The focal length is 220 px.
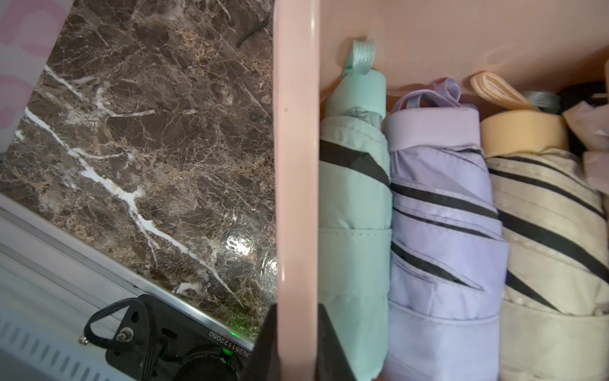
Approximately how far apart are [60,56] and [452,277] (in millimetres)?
349

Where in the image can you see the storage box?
(297,167)

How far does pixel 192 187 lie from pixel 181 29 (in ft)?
0.45

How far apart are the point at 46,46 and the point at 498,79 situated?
1.213 feet

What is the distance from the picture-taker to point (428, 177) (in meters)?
0.12

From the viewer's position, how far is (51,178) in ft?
0.66

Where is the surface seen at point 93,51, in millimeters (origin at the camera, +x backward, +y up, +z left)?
(-196, 121, 196)

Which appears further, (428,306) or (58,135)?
(58,135)

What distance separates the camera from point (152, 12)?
197mm

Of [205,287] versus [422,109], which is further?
[205,287]

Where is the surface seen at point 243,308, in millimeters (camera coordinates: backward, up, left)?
(-214, -110, 61)

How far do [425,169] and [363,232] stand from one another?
0.166 feet

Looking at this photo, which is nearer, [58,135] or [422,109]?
[422,109]

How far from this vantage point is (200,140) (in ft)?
0.67

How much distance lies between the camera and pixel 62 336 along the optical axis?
20.9cm

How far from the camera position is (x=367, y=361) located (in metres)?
0.11

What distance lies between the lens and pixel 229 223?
0.21 metres

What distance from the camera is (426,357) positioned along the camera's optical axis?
4.37 inches
